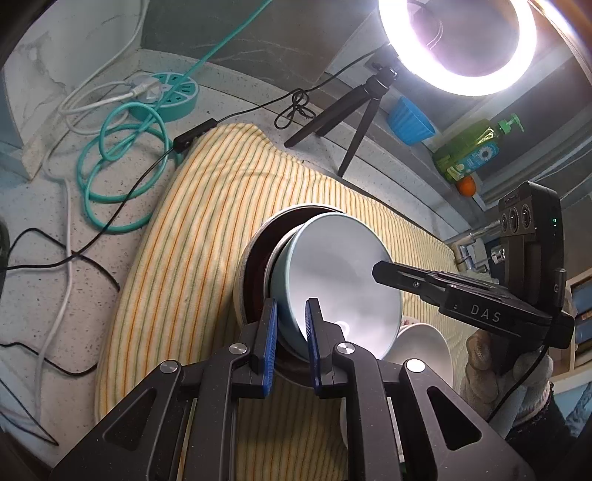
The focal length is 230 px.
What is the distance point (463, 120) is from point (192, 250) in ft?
2.09

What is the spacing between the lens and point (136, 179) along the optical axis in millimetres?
207

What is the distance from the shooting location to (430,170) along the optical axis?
1.395 ft

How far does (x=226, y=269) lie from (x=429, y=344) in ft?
0.88

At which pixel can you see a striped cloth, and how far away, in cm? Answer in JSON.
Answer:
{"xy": [207, 229], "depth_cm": 19.8}

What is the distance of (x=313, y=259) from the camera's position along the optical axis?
155 millimetres

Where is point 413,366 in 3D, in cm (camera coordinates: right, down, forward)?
(4.2, 4.2, 6.3)

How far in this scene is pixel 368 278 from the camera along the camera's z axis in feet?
0.56

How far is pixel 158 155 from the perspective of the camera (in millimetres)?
229

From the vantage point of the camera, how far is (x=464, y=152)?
37.1 centimetres

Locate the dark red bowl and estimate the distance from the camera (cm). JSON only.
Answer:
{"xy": [251, 266], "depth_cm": 13.4}

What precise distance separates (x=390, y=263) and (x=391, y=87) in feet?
1.45

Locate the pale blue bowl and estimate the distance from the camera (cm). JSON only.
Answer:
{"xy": [333, 273], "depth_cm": 16.6}

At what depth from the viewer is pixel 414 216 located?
1.485ft

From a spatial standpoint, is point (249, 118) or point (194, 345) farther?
point (249, 118)

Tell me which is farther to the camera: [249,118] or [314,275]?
[249,118]

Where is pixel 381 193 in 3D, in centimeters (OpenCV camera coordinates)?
(17.6, -10.2, 41.6)

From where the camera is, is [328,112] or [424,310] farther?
[424,310]

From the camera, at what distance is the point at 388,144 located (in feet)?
1.28

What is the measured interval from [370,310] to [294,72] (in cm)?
36.1
